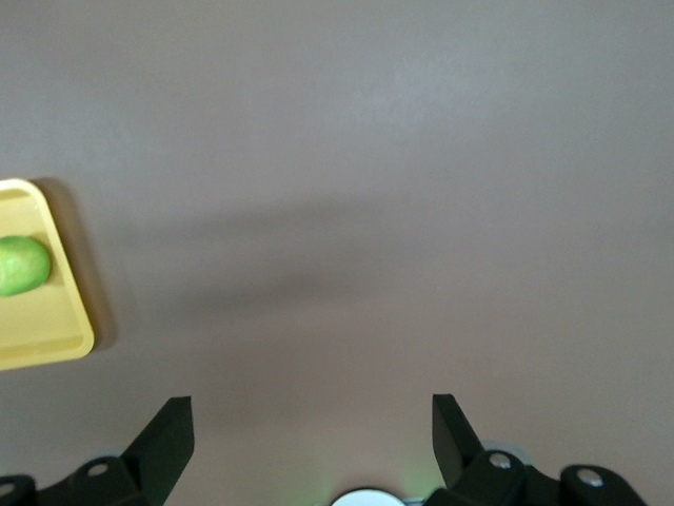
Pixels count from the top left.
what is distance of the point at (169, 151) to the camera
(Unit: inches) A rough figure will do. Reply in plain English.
Its depth is about 21 in.
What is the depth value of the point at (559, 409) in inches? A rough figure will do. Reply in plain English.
Somewhere near 24 in.
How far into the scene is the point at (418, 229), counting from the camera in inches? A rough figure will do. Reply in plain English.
About 22 in.
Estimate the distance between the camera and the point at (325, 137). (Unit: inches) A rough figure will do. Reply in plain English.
It's about 21 in away.
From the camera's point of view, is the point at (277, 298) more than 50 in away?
no
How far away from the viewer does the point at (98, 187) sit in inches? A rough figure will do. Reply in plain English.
Estimated at 22 in.
